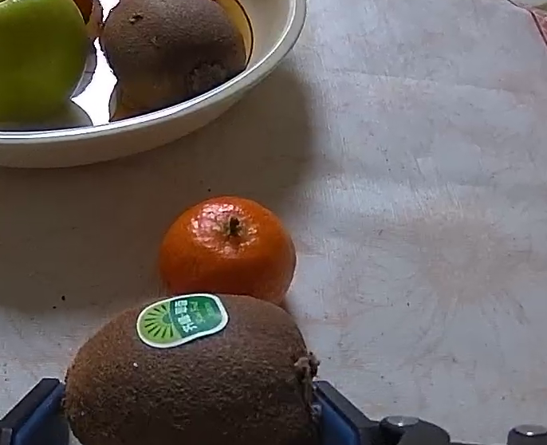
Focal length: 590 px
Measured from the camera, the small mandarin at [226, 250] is 16 centimetres away.
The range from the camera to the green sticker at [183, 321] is 12 centimetres.
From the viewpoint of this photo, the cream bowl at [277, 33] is 23 centimetres away.
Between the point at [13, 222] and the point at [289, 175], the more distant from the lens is the point at [289, 175].
